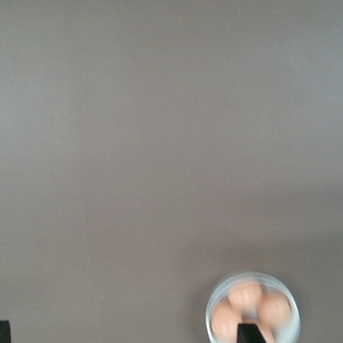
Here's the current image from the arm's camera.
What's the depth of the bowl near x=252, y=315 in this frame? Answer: roughly 48.9 cm
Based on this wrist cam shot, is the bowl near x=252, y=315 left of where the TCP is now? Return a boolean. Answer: false
